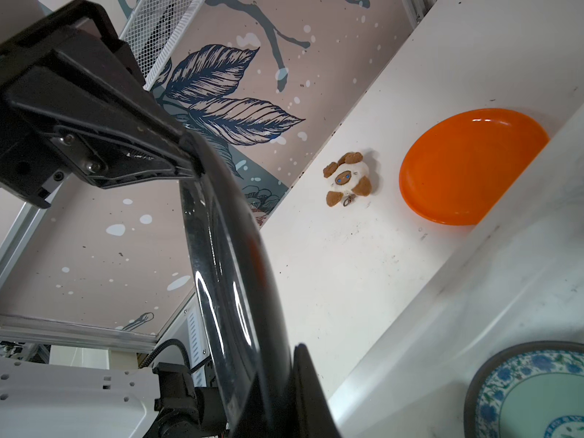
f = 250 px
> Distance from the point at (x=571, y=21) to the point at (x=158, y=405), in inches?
26.9 in.
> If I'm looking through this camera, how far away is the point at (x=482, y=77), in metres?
0.354 m.
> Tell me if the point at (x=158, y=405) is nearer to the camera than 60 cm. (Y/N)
Y.
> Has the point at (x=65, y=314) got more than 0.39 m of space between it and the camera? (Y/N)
Y.
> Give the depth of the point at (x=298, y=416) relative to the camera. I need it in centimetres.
6.5 cm.
